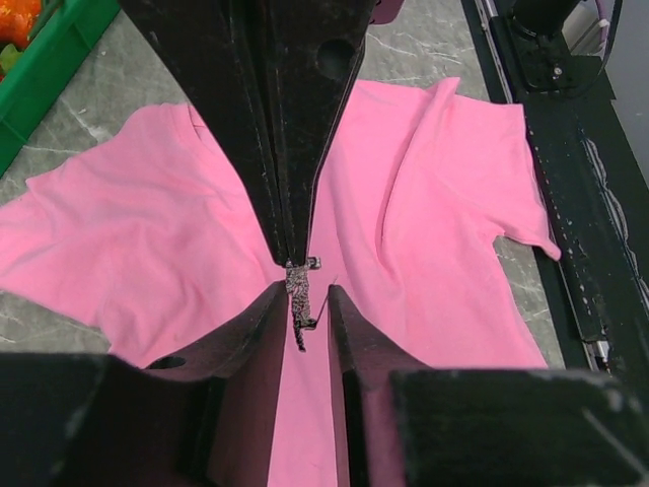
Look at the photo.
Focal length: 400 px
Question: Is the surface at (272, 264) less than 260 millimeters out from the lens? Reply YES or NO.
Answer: NO.

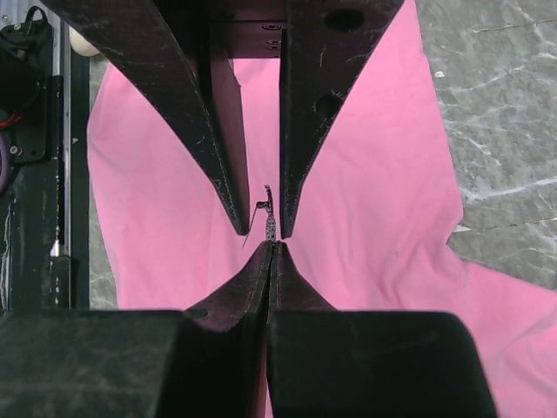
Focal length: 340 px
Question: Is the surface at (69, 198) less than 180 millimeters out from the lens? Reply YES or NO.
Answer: NO.

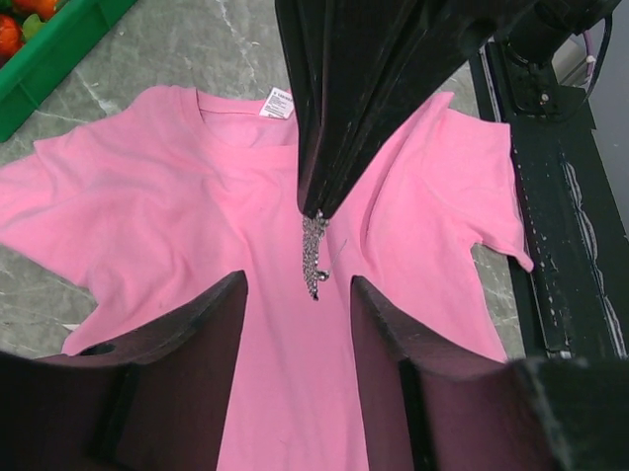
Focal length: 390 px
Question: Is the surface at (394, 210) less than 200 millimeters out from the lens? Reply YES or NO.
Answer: NO.

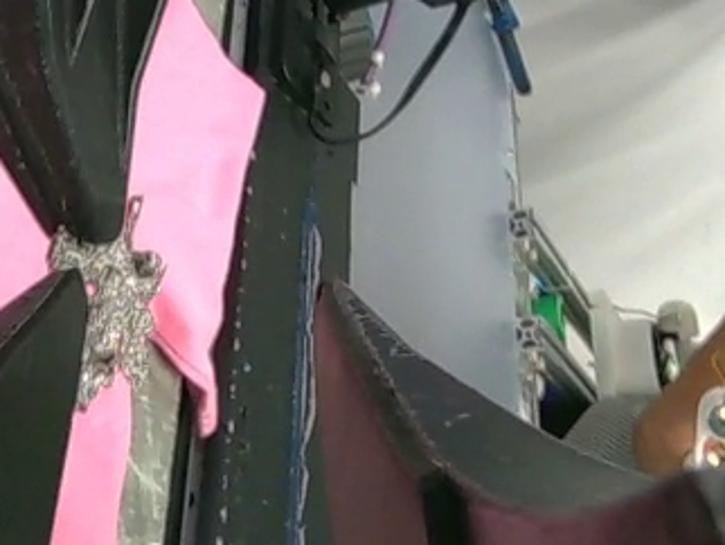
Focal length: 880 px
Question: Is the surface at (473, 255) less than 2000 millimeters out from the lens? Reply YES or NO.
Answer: YES.

